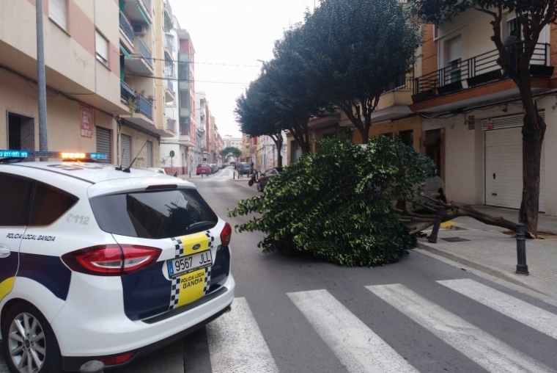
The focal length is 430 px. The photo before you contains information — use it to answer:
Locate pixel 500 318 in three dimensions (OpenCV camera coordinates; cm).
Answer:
(251, 149, 480)

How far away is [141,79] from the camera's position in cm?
2648

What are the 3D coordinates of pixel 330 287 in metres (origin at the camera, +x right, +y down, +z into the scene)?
(0.72, 1.41, 5.96)

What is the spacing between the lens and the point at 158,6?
3020cm

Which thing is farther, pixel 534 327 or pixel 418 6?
pixel 418 6

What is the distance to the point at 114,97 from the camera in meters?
17.1

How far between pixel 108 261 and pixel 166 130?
30.3 meters

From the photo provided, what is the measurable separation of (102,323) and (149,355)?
1018 mm

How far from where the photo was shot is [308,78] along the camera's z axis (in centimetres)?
1588

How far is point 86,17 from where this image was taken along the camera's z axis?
14352mm

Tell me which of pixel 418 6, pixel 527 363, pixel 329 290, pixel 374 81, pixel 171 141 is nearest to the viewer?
pixel 527 363

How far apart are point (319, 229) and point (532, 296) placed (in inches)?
127

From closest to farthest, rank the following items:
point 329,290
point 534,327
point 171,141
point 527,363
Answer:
point 527,363
point 534,327
point 329,290
point 171,141

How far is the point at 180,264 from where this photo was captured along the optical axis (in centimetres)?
338

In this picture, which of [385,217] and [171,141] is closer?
[385,217]

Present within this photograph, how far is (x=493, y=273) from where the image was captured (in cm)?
670

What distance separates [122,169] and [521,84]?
8867mm

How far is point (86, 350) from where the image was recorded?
2867 millimetres

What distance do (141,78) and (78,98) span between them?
1149 centimetres

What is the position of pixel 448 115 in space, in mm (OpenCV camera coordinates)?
(6657, -2763, 16625)

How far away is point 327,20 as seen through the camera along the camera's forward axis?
47.5 feet

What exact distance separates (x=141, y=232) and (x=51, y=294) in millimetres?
718

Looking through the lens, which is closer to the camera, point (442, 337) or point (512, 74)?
point (442, 337)
